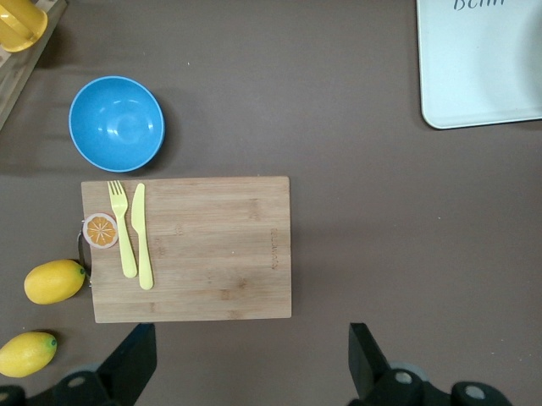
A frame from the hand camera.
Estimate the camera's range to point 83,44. 50.2 cm.
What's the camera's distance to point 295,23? 50.6 cm.
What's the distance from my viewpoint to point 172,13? 50.0 cm.
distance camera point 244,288 54.4 cm.
